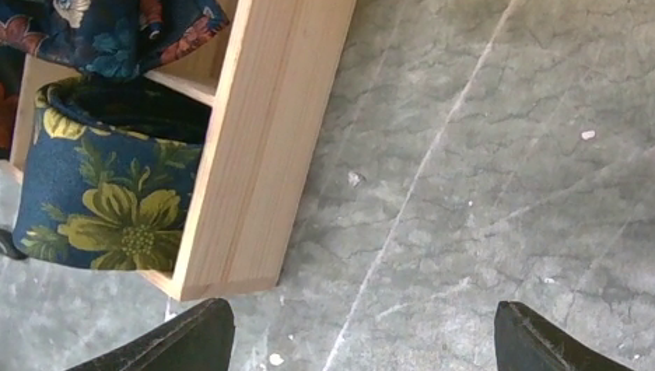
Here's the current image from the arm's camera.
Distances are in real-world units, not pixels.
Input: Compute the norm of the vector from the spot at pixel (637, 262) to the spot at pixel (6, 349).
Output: Roughly 45 centimeters.
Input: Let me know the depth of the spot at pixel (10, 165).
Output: Roughly 34 centimeters.
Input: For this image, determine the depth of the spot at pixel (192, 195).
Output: Roughly 24 centimeters.
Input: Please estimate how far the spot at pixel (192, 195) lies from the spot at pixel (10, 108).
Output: Roughly 15 centimeters.
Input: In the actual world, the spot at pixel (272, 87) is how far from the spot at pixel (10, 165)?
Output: Roughly 18 centimeters.
